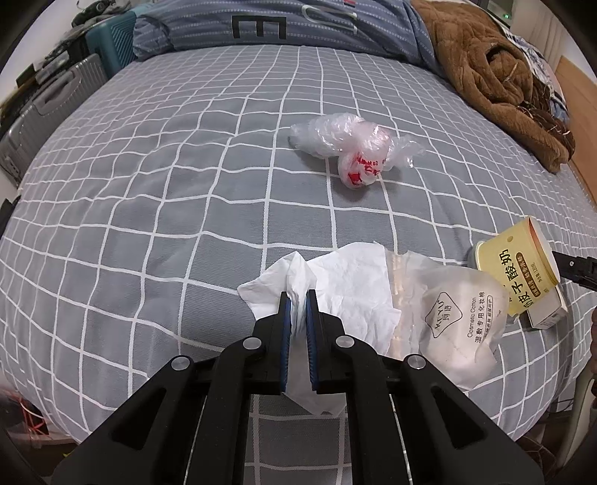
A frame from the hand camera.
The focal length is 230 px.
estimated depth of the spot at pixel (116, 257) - 14.2 cm
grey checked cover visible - true
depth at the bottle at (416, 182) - not in frame
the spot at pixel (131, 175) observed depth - 18.5 cm
